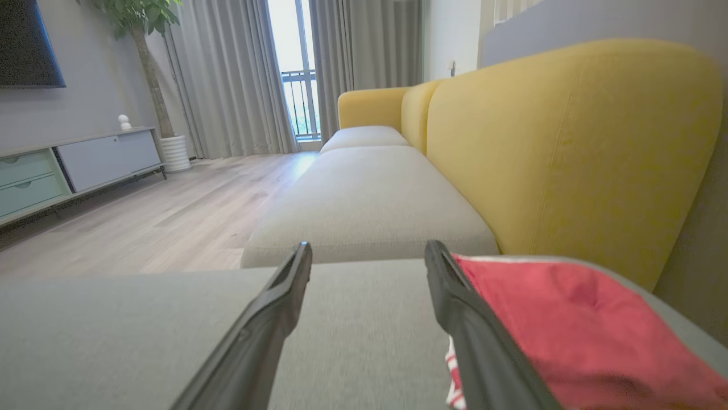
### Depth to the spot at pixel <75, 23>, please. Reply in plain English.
2.11 m.

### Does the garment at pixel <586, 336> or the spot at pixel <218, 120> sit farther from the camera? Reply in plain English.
Probably the spot at pixel <218, 120>.

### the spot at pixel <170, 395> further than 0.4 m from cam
nope

